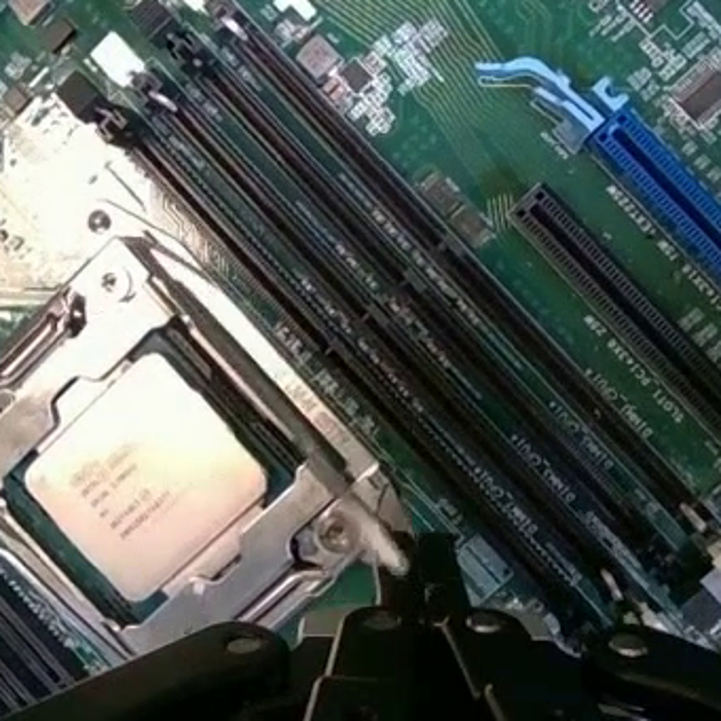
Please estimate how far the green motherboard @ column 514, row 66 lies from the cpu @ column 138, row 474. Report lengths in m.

around 0.108 m

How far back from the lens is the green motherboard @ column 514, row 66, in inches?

around 5.8 in

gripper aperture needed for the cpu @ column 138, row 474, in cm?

around 4.1 cm

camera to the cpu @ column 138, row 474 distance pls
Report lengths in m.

around 0.169 m

